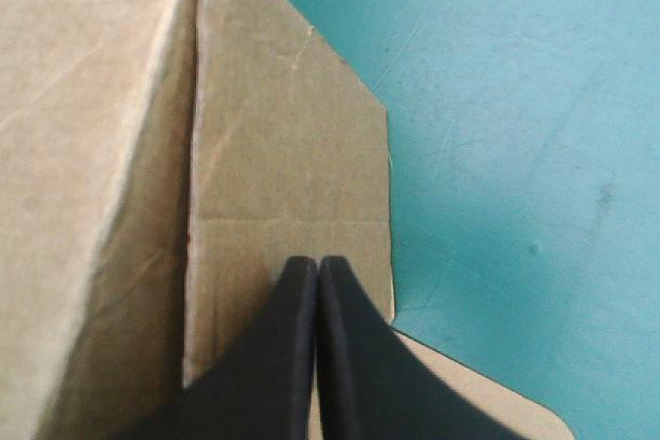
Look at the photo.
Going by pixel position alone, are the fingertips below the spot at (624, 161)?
Yes.
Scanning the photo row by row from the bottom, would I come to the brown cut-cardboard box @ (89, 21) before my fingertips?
No.
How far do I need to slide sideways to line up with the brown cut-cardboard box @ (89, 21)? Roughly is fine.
Estimate: 4 cm to the left.
